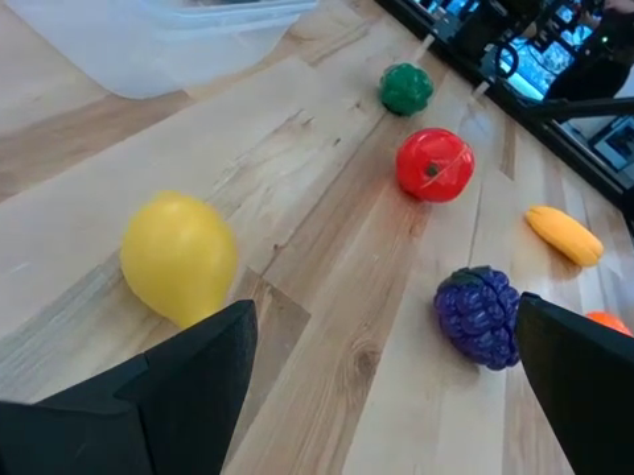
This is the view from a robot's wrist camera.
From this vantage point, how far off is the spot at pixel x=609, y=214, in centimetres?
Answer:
61.9 centimetres.
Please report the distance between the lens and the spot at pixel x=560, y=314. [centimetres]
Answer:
8.8 centimetres.
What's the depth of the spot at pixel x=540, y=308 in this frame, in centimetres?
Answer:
9.2 centimetres.
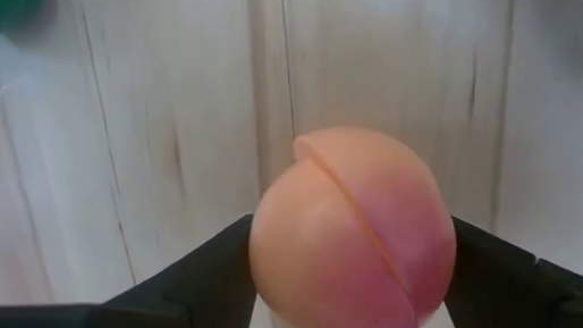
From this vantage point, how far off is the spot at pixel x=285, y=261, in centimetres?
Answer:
7.6 centimetres.
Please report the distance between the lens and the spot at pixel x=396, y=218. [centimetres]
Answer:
7.3 centimetres.
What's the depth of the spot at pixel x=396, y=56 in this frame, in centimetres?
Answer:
10.3 centimetres.
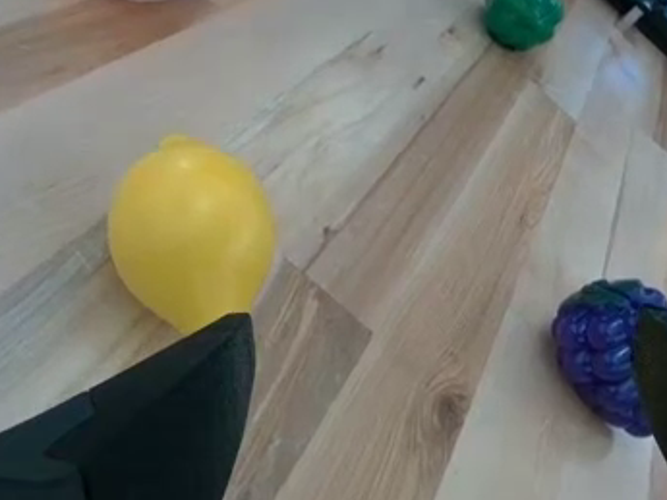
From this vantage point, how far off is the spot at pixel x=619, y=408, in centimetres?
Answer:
23.7 centimetres.
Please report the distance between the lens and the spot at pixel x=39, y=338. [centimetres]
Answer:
16.2 centimetres.
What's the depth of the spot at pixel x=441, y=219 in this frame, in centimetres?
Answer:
27.4 centimetres.
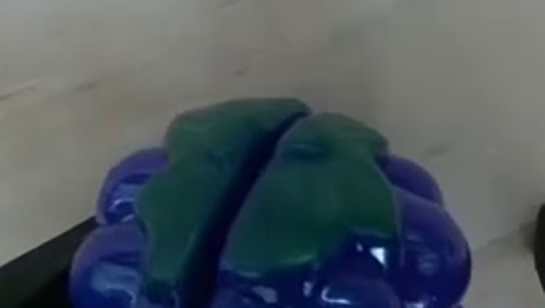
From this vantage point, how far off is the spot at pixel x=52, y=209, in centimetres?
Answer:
10.9 centimetres.
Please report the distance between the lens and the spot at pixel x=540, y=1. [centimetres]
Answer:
9.9 centimetres.
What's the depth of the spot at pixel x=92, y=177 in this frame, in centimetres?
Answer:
10.7 centimetres.
